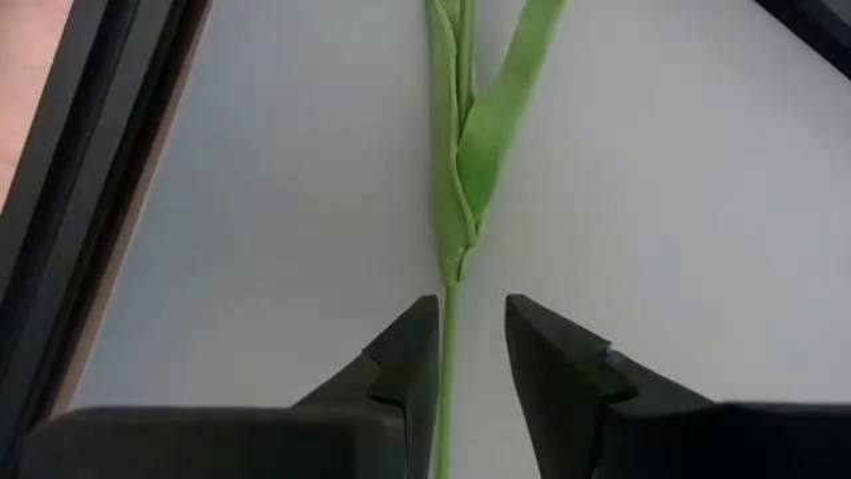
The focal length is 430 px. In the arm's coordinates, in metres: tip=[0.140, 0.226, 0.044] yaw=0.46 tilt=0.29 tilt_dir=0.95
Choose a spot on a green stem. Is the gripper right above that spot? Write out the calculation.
Green stem: at (450, 298)
Spot straight below the gripper: (424, 270)
Gap right in the image ≈ 0.008 m
Gap up in the image ≈ -0.011 m
Image right, in the arm's axes = (cos(yaw), sin(yaw)) = (cos(0.46), sin(0.46)) = (0.896, 0.444)
Image up, in the arm's axes = (-sin(yaw), cos(yaw)) = (-0.444, 0.896)
Move = gap right × image right + gap up × image up = 0.008 × (0.896, 0.444) + (-0.011) × (-0.444, 0.896) = (0.012, -0.006) m
New position = tip + move = (0.140, 0.226) + (0.012, -0.006) = (0.152, 0.220) m
Length of the move = √(0.012² + (-0.006)²) = 0.013 m
Lined up (within 0.02 m)? 0.013 < 0.02, so yes
